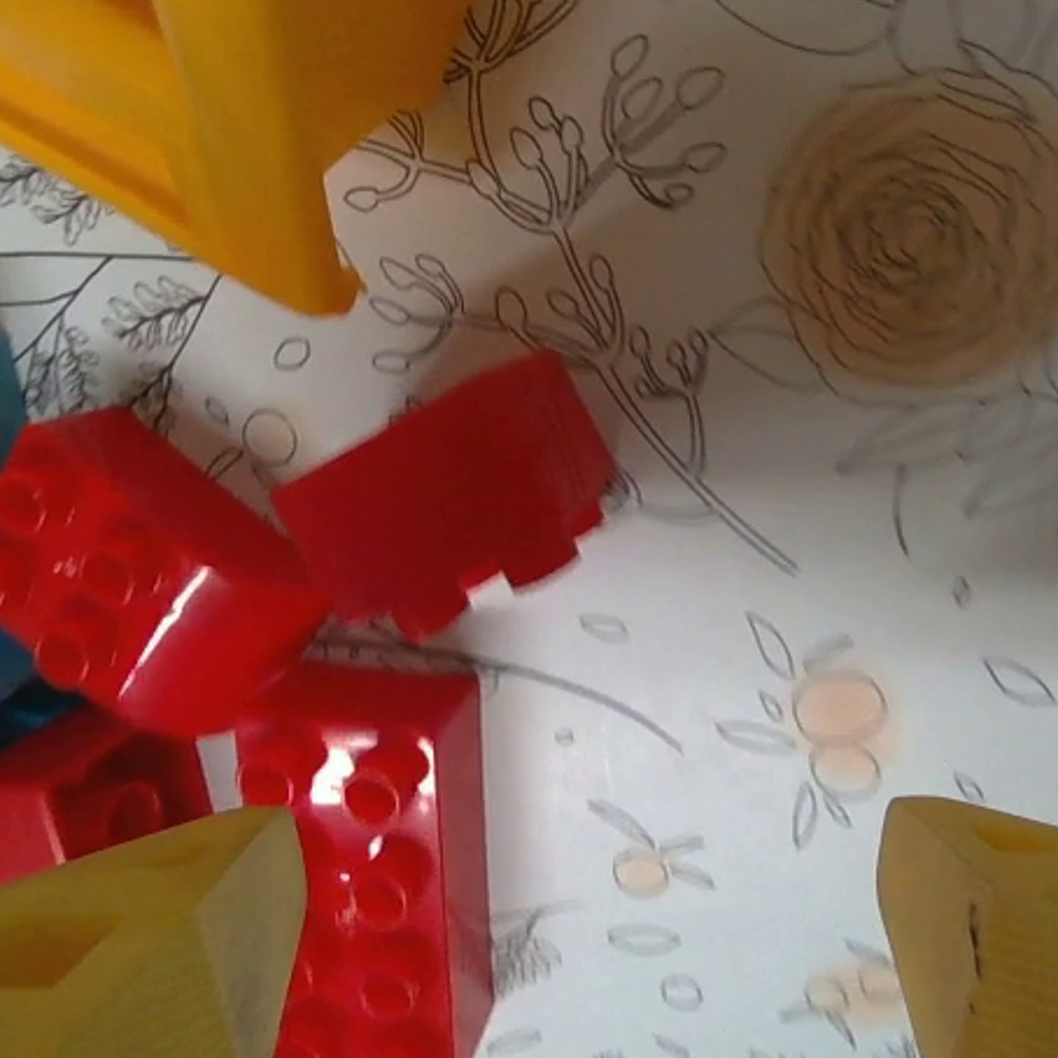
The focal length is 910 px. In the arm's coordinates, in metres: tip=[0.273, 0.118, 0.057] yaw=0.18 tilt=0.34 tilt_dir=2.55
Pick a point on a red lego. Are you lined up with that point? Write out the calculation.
Red lego: at (483, 485)
Spot straight below the gripper: (659, 678)
Gap right in the image ≈ -0.015 m
Gap up in the image ≈ 0.035 m
Image right, in the arm's axes = (cos(yaw), sin(yaw)) = (cos(0.18), sin(0.18)) = (0.984, 0.179)
Image up, in the arm's axes = (-sin(yaw), cos(yaw)) = (-0.179, 0.984)
Move = gap right × image right + gap up × image up = -0.015 × (0.984, 0.179) + 0.035 × (-0.179, 0.984) = (-0.021, 0.032) m
Target = tip + move = (0.273, 0.118) + (-0.021, 0.032) = (0.252, 0.150) m
Distance to move = √((-0.021)² + 0.032²) = 0.038 m
Lined up (within 0.02 m)? 0.038 ≥ 0.02, so no
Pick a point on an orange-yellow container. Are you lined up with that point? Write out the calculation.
Orange-yellow container: at (192, 78)
Spot straight below the gripper: (659, 678)
Gap right in the image ≈ -0.030 m
Gap up in the image ≈ 0.072 m
Image right, in the arm's axes = (cos(yaw), sin(yaw)) = (cos(0.18), sin(0.18)) = (0.984, 0.179)
Image up, in the arm's axes = (-sin(yaw), cos(yaw)) = (-0.179, 0.984)
Move = gap right × image right + gap up × image up = -0.030 × (0.984, 0.179) + 0.072 × (-0.179, 0.984) = (-0.042, 0.065) m
Target = tip + move = (0.273, 0.118) + (-0.042, 0.065) = (0.231, 0.183) m
Distance to move = √((-0.042)² + 0.065²) = 0.077 m
Lined up (within 0.02 m)? 0.077 ≥ 0.02, so no
